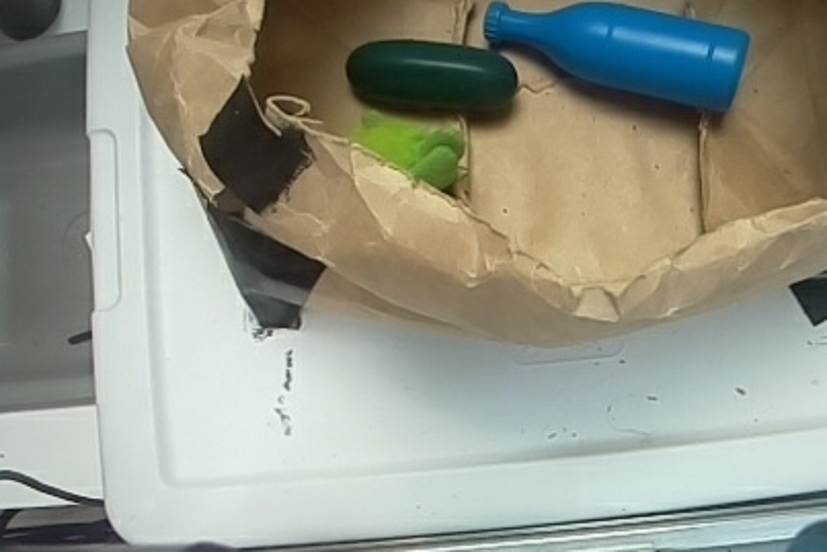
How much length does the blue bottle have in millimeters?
109
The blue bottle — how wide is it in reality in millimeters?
32
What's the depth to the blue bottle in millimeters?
269
